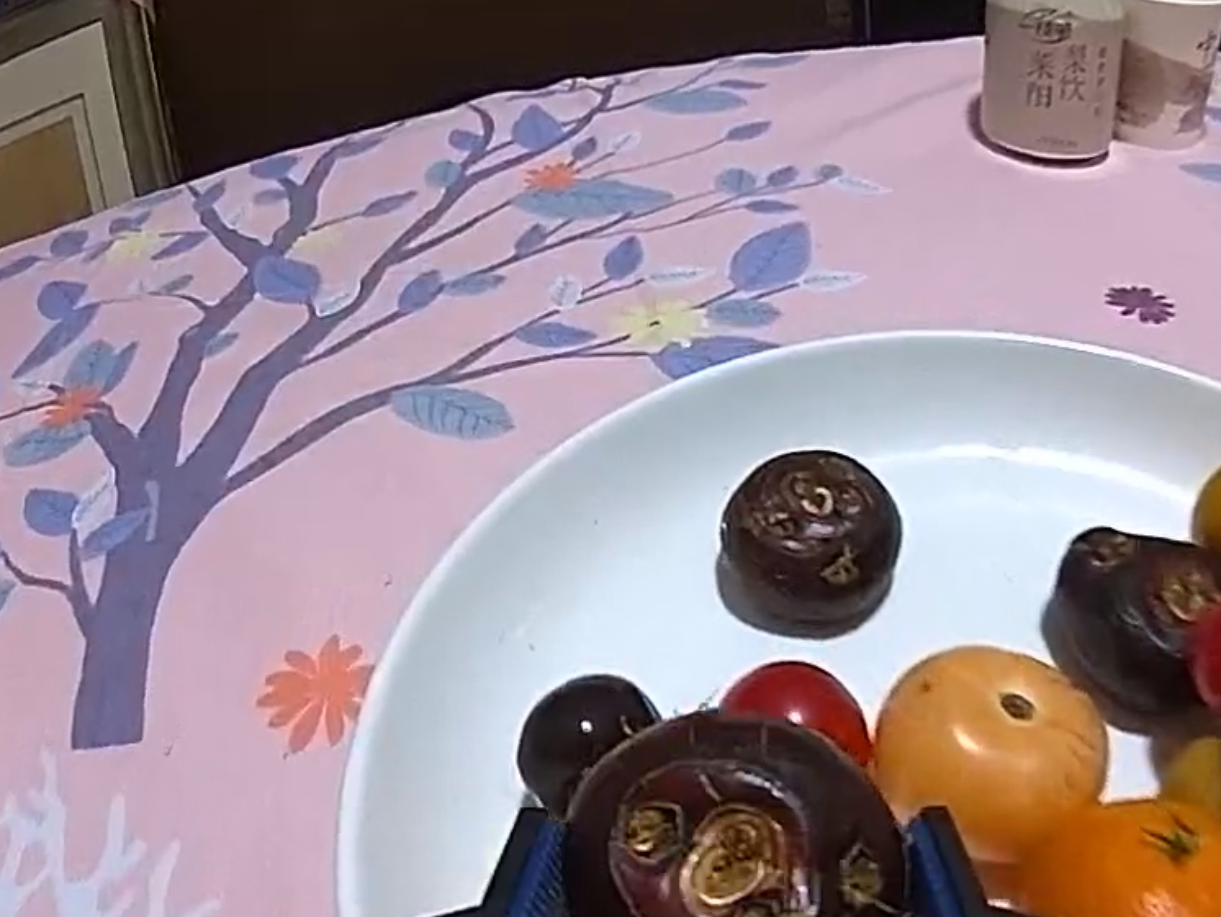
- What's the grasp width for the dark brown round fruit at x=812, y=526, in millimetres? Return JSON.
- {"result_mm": 40}
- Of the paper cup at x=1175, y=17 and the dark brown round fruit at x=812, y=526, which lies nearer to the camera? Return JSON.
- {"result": "dark brown round fruit"}
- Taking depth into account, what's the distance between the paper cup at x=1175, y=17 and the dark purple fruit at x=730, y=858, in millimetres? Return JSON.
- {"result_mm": 455}
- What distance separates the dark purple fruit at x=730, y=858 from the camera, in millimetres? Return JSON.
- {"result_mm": 107}
